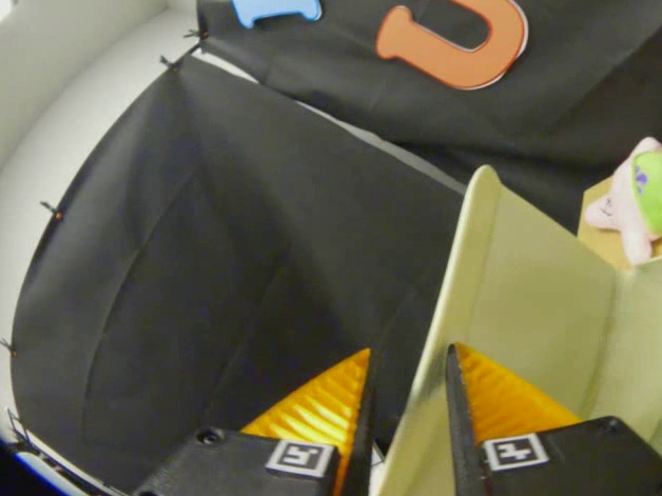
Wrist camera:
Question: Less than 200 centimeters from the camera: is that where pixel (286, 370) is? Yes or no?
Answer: yes

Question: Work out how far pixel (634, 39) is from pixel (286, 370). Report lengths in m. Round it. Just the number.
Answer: 1.20

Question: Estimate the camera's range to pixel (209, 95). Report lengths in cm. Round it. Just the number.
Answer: 106

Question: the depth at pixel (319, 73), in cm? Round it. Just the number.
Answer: 83

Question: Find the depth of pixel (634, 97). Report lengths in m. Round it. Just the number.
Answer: 0.37

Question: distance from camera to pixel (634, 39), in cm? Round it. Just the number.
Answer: 28

